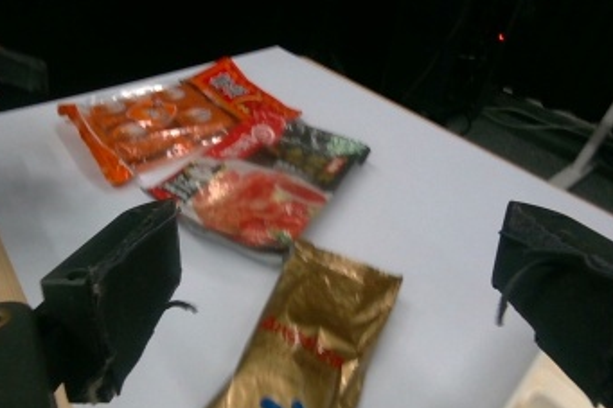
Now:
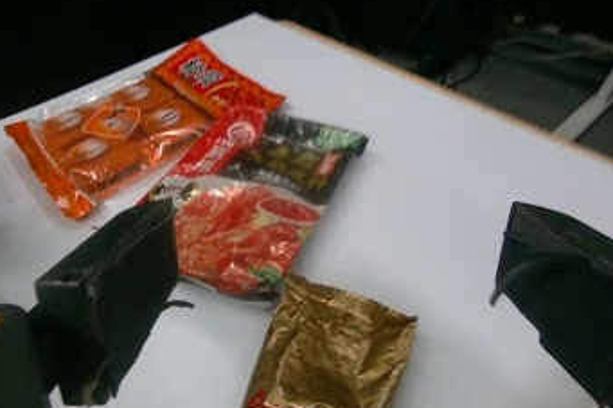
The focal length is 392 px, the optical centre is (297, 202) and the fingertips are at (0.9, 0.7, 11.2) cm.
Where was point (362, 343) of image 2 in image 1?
[355, 297]
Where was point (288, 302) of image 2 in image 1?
[296, 261]
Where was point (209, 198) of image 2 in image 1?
[235, 176]
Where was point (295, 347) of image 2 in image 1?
[302, 290]
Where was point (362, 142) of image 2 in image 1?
[365, 153]
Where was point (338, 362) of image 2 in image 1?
[336, 307]
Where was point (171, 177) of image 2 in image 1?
[203, 158]
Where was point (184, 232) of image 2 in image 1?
[210, 200]
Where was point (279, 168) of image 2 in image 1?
[294, 162]
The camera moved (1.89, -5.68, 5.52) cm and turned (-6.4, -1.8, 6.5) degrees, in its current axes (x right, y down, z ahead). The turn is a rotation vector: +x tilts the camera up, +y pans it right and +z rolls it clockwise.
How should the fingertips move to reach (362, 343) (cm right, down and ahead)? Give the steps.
Same point in image 1: (355, 297)
Lens distortion: small
With the camera's turn undone = (355, 297) rotated by (6.4, 1.8, -6.5) degrees = (374, 244)
Shift in y = 244 - 343 = -99 px
Pixels from centre = 244 - 202 = 42 px
Depth = (focal length · move down - pixels from centre · move ahead) / shift = (392 · (-5.68) - 42 · 5.52) / (-99) = (-2226.56 - 231.84) / (-99) = -2458.4 / (-99) = 24.8 cm
Right of the camera = (x - centre x) · depth / focal length = (362 - 297) · 24.8 / 392 = 4.1 cm
Down from the camera = (y - centre y) · depth / focal length = (343 - 202) · 24.8 / 392 = 8.9 cm
Offset = (right, down, depth) - fingertips = (4.1, 8.9, 24.8) - (0.9, 0.7, 11.2) = (3.2, 8.2, 13.6) cm
Between the fingers? no
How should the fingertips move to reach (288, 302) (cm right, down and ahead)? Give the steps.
Same point in image 1: (296, 261)
Lens distortion: small
With the camera's turn undone = (296, 261) rotated by (6.4, 1.8, -6.5) degrees = (312, 216)
Shift in y = 216 - 302 = -86 px
Pixels from centre = 216 - 202 = 14 px
Depth = (focal length · move down - pixels from centre · move ahead) / shift = (392 · (-5.68) - 14 · 5.52) / (-86) = (-2226.56 - 77.28) / (-86) = -2303.84 / (-86) = 26.8 cm
Right of the camera = (x - centre x) · depth / focal length = (288 - 297) · 26.8 / 392 = -0.6 cm
Down from the camera = (y - centre y) · depth / focal length = (302 - 202) · 26.8 / 392 = 6.8 cm
Offset = (right, down, depth) - fingertips = (-0.6, 6.8, 26.8) - (0.9, 0.7, 11.2) = (-1.5, 6.1, 15.6) cm
Between the fingers? no
